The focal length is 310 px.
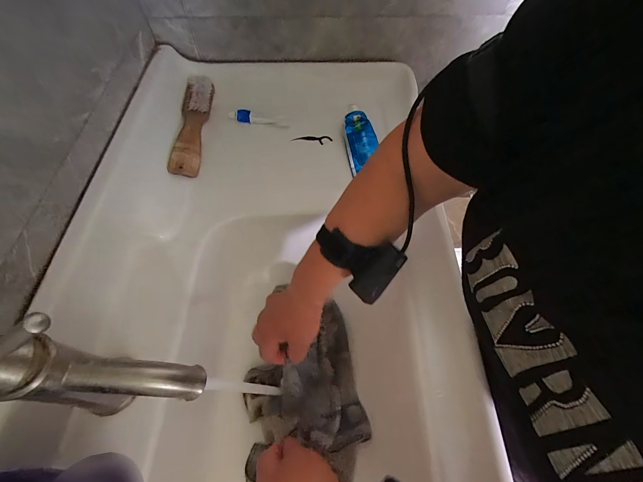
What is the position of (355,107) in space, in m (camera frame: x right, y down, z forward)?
(0.062, -0.240, 0.548)

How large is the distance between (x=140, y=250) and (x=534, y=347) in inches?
17.71

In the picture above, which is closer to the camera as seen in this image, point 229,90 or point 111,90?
point 111,90

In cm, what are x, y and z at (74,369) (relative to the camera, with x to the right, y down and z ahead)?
(-20.1, 10.4, 24.9)

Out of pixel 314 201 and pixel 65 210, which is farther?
pixel 314 201

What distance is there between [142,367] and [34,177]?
0.225 metres

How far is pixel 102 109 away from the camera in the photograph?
1.282 feet

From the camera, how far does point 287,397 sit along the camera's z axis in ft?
1.323

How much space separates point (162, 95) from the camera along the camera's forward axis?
1.706 ft

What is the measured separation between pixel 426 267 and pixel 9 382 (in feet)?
1.440

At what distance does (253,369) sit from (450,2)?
2.208 feet

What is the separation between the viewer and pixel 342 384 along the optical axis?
45.0 centimetres

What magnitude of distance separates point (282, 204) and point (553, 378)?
17.27 inches

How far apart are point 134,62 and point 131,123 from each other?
88 mm

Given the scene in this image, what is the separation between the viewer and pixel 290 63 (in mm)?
555

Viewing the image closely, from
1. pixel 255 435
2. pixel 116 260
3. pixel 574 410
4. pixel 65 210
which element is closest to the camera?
pixel 574 410

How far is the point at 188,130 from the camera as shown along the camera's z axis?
0.502m

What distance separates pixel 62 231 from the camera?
338 mm

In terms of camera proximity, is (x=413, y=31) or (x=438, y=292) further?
(x=413, y=31)

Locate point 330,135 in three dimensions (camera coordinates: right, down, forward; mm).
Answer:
(16, -186, 538)

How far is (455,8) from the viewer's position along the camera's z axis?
514 millimetres

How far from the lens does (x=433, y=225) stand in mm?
434

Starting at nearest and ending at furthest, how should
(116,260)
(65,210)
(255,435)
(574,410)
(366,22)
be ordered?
(574,410) → (65,210) → (116,260) → (255,435) → (366,22)
